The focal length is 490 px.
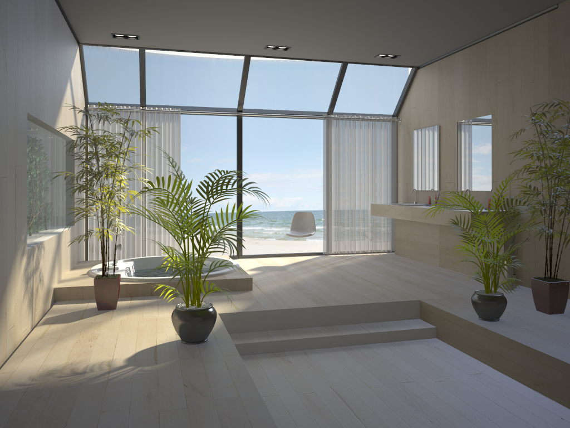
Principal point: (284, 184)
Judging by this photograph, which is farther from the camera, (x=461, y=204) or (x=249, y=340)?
(x=461, y=204)

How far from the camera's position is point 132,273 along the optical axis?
5729 mm

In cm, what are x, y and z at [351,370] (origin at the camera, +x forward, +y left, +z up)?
(347, -47, -131)

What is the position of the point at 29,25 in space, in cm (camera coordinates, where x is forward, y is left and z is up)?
(355, 184, 115)

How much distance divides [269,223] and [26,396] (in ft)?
49.7

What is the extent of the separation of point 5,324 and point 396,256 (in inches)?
214

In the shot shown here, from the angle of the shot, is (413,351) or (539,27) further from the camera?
(539,27)

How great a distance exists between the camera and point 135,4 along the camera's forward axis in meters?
4.65

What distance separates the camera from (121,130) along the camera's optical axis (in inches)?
258

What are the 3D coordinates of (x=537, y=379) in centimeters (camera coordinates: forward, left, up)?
(311, -160, -123)

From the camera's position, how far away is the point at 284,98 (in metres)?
17.6

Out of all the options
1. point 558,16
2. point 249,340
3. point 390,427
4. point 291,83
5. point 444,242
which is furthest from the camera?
point 291,83

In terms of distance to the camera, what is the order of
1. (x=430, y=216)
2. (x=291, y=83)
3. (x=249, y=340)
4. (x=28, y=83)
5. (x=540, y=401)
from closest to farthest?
(x=540, y=401), (x=28, y=83), (x=249, y=340), (x=430, y=216), (x=291, y=83)

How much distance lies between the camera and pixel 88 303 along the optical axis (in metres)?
4.36

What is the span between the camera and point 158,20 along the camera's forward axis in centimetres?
511

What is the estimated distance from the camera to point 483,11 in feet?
16.0

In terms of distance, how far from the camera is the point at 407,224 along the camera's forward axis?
281 inches

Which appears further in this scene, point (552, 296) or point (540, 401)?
point (552, 296)

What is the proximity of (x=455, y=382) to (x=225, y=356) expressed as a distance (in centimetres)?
154

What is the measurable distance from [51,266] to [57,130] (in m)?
1.26

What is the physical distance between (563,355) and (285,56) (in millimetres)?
4752

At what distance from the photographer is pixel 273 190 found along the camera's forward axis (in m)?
17.6

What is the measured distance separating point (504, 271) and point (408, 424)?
2.76 meters
